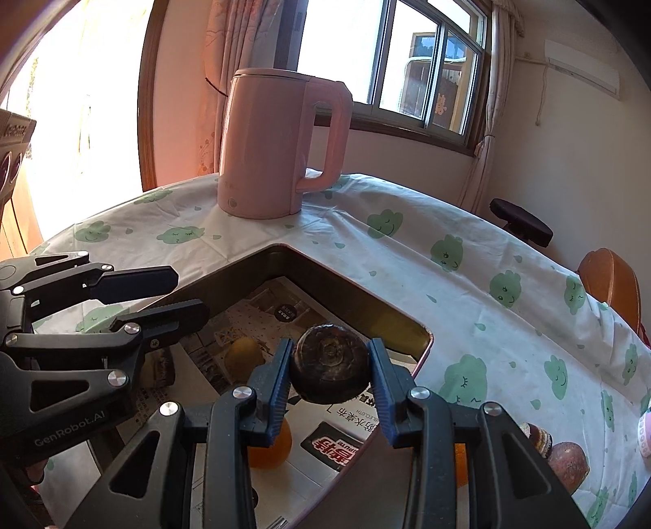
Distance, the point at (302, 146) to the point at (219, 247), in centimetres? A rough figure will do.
Around 18 cm.
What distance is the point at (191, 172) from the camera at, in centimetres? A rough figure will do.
Around 82 cm.
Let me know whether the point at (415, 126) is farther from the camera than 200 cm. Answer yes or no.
No.
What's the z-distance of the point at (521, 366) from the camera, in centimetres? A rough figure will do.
Around 18 cm.
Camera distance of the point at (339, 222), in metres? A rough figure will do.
Around 0.34 m.
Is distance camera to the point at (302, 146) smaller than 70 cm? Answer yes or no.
Yes.
